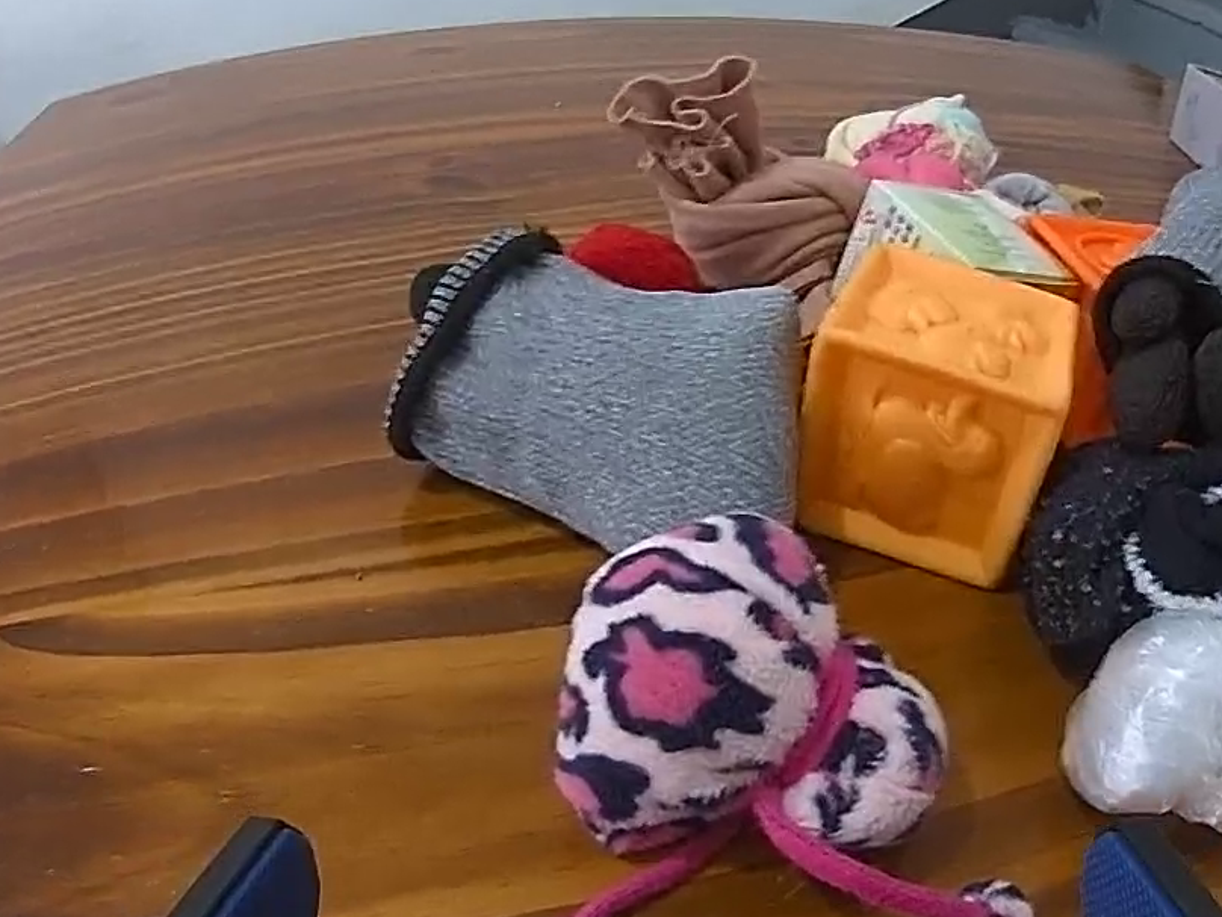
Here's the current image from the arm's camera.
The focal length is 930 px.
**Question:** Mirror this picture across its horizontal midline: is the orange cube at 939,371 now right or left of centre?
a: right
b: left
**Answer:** a: right

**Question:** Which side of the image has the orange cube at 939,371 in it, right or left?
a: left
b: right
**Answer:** b: right

